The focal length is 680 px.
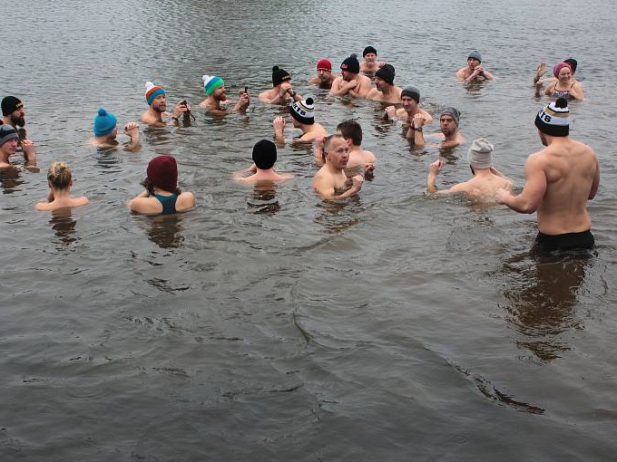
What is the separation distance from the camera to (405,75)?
21.0 meters

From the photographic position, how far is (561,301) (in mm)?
7500

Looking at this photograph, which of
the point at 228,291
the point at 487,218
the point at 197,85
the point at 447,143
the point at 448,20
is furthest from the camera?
the point at 448,20

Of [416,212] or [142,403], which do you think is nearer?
[142,403]

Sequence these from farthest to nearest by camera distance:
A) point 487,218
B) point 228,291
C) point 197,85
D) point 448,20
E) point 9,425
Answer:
point 448,20, point 197,85, point 487,218, point 228,291, point 9,425

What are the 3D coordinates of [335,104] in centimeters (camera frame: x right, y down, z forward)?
(70, -329, 1770)

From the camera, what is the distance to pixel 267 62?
902 inches

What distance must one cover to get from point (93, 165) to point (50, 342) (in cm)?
634

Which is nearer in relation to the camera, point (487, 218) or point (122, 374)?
point (122, 374)

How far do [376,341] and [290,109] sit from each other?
8.05 m

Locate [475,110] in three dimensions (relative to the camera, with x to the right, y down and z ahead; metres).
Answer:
(4.15, -2.98, 16.87)

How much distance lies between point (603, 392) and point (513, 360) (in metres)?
0.83

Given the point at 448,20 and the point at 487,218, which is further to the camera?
the point at 448,20

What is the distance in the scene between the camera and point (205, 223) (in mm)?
9982

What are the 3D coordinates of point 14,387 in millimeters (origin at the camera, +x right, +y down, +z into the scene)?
(-2712, 1442, 6262)

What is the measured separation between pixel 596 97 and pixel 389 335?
1404 centimetres

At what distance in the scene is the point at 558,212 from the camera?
8.14 meters

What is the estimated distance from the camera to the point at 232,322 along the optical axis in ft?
24.0

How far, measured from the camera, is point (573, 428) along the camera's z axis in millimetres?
5515

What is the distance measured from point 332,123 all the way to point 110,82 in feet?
25.1

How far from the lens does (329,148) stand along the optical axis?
10532 mm

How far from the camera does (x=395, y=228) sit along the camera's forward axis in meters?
9.77

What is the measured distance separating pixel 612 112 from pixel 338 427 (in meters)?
13.9
